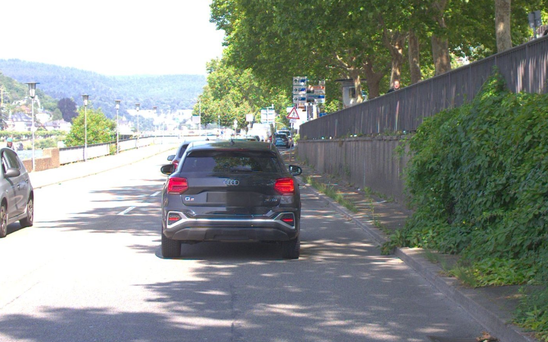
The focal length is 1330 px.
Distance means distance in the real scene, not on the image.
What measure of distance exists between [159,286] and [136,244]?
5294mm

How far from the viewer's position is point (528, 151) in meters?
13.3

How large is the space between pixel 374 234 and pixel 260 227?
5.66 metres

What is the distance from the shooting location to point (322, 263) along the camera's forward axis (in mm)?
16739

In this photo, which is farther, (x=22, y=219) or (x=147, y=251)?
(x=22, y=219)

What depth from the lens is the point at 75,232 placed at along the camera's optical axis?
21.9 metres

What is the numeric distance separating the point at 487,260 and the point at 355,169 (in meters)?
29.3

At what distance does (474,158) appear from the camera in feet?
53.7

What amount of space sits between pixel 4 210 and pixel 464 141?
25.5 ft

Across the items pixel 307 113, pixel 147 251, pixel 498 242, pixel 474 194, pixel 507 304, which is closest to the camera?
pixel 507 304

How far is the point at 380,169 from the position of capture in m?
34.8

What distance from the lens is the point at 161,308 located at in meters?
12.1

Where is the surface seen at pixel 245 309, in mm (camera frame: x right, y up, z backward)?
(-264, -1266, -12199)

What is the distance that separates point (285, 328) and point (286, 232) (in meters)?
5.11

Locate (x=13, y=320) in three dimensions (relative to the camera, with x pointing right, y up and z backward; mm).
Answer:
(-2185, -1249, -11168)

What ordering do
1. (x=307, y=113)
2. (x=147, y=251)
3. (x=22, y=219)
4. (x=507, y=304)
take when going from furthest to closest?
(x=307, y=113)
(x=22, y=219)
(x=147, y=251)
(x=507, y=304)

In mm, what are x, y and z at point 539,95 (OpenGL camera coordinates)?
(3179, 899, -15970)

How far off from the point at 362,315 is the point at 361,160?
29.0 meters

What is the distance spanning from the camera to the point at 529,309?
10978 mm

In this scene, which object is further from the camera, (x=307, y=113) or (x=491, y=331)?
(x=307, y=113)

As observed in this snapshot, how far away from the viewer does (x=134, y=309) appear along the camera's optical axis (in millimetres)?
12001

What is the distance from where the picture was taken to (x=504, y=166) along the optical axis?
604 inches

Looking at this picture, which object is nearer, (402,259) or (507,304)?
(507,304)
